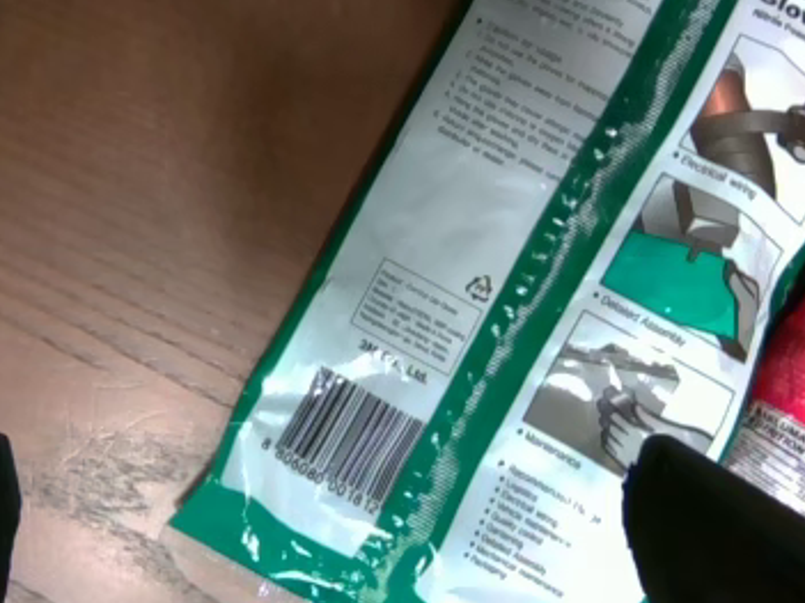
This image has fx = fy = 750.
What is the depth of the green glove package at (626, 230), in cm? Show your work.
True size ≈ 12.6 cm
Opposite edges: (406, 108), (773, 312)
Apparent size = √((773 - 406)² + (312 - 108)²) = 420 px
Depth = focal length × true size / apparent size = 750 × 12.6 / 420 = 22.5 cm
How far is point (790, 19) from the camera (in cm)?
22.0
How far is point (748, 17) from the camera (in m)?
0.22
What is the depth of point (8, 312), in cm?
23.1
